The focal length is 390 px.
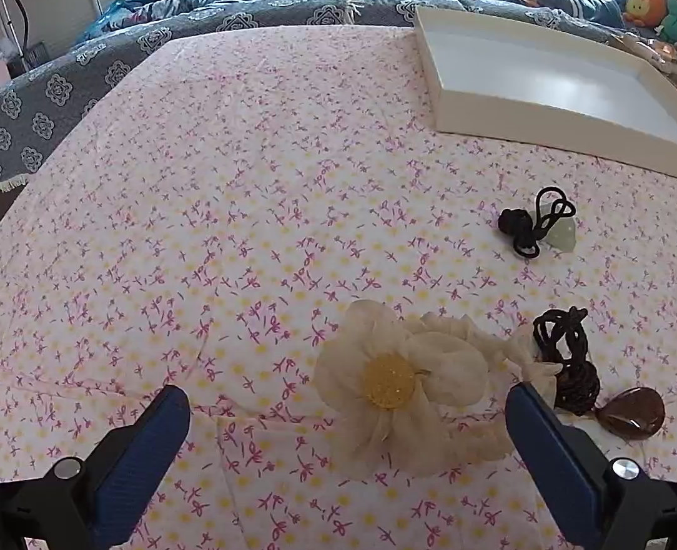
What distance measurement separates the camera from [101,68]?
62.3 centimetres

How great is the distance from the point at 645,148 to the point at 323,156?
251mm

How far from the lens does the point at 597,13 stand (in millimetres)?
697

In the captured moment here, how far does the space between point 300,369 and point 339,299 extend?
37 millimetres

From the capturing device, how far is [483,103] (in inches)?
8.88

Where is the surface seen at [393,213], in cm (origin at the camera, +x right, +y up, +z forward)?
(3.0, 3.3, 20.4)

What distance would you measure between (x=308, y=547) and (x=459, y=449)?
66 millimetres

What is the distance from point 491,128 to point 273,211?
16.0 cm

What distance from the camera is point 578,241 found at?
19.0 centimetres

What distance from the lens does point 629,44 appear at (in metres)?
0.491

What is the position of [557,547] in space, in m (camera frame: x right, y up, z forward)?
(0.084, -0.104, 0.102)

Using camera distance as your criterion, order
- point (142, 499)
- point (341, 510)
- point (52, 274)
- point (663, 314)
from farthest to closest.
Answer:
point (52, 274), point (663, 314), point (341, 510), point (142, 499)

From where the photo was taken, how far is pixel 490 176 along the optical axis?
0.222 m

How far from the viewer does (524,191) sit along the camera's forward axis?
0.702 feet

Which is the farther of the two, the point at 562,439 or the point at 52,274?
the point at 52,274

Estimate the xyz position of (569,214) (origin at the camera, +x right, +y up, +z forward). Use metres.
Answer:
(0.125, 0.033, 0.180)

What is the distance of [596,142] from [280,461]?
0.952 ft

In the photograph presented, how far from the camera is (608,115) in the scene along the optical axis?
28.2cm

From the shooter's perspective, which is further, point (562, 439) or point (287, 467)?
point (287, 467)

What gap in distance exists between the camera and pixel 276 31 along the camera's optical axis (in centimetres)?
40.1

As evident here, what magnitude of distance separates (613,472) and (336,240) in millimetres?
160

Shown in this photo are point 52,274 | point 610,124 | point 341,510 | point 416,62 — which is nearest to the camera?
point 341,510
